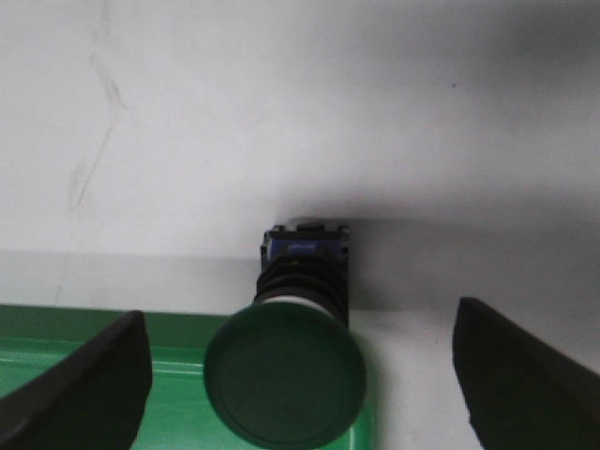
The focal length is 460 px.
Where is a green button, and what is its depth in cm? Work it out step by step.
Position in the image: (286, 374)
Edge pixels: (204, 376), (365, 376)
Span in the image = 365 − 204 = 161 px
Physical span ≈ 3.8 cm
Depth = focal length × physical span / span in the image = 460 × 3.8 / 161 = 10.9 cm
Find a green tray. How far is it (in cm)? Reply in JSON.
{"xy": [38, 337], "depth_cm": 19.9}
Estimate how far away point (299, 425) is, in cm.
11.0
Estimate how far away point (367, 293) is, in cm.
18.2
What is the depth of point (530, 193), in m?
0.166
